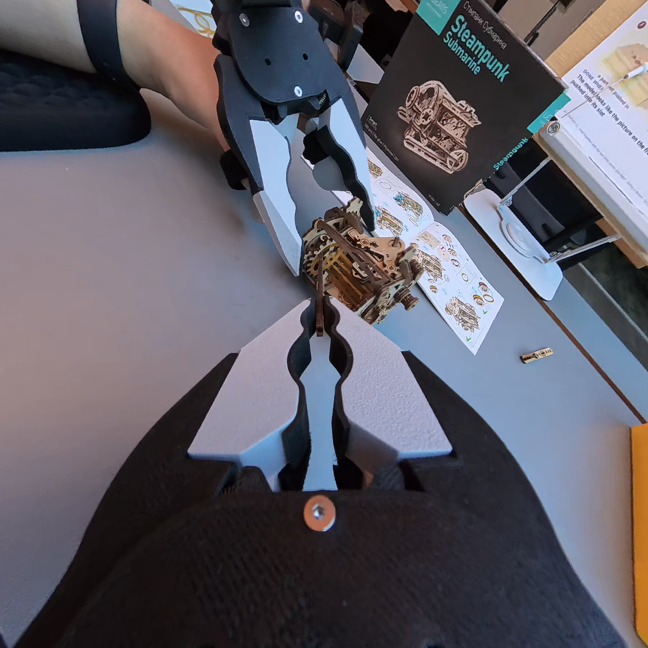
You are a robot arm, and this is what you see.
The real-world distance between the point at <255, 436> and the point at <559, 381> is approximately 44.3 cm.
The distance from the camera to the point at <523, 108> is 30.5 cm.
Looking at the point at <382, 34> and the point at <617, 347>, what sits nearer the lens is the point at <617, 347>.
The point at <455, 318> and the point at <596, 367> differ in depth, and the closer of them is the point at <455, 318>.
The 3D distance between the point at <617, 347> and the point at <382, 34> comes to 203.3 cm.
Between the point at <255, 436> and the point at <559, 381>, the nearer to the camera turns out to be the point at <255, 436>.
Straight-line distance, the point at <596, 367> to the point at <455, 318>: 30.8 cm.
